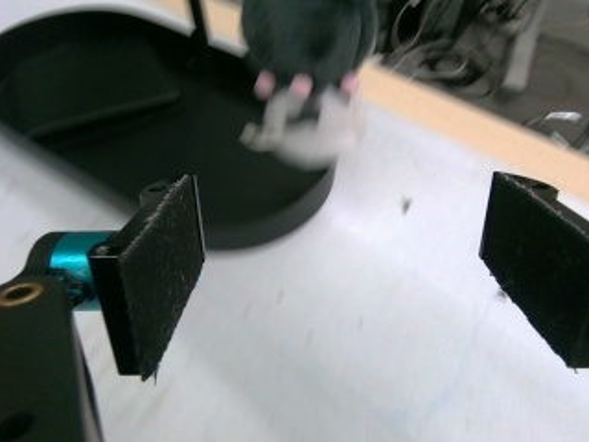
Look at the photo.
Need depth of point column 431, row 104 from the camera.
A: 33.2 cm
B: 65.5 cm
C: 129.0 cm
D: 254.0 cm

A

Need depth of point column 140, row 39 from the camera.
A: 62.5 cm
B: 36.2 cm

B

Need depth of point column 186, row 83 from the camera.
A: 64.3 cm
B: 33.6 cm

B

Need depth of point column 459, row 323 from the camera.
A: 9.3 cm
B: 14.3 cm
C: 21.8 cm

C

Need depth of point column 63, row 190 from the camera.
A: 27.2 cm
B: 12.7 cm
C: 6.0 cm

A

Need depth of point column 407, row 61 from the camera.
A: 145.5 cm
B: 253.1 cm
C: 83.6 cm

A

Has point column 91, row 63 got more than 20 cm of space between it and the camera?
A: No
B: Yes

B

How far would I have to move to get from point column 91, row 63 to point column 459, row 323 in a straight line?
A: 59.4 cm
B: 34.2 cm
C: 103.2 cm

B

